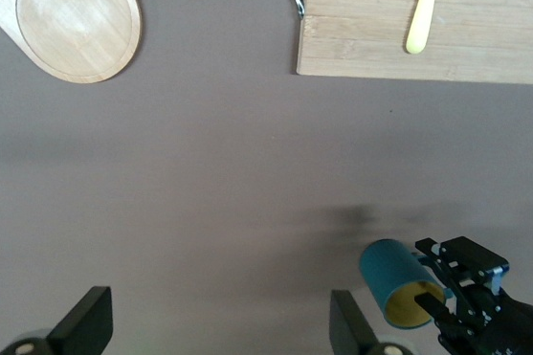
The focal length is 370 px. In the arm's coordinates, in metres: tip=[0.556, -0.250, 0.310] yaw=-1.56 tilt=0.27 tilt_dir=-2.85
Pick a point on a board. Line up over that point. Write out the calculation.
Board: pixel (376, 22)
Spot straight below the gripper: (216, 133)
Gap right in the image: about 0.183 m
Gap up in the image: about 0.127 m
Image right, in the arm's axes = (cos(yaw), sin(yaw)) = (cos(-1.56), sin(-1.56)) = (0.011, -1.000)
Image up, in the arm's axes = (-sin(yaw), cos(yaw)) = (1.000, 0.011)
Move = gap right * image right + gap up * image up = 0.183 * (0.011, -1.000) + 0.127 * (1.000, 0.011) = (0.129, -0.182) m
Target = tip + move = (0.556, -0.250) + (0.129, -0.182) = (0.685, -0.432) m
Length of the move = sqrt(0.129^2 + (-0.182)^2) = 0.223 m
Lined up before the move (within 0.02 m)? 0.223 >= 0.02, so no
